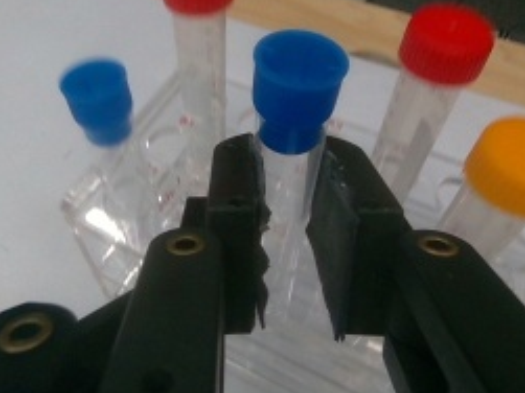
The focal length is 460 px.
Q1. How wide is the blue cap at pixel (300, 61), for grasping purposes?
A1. 0.5 inches

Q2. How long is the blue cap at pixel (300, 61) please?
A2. 0.8 inches

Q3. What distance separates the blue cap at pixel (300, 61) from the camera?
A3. 2.5 inches

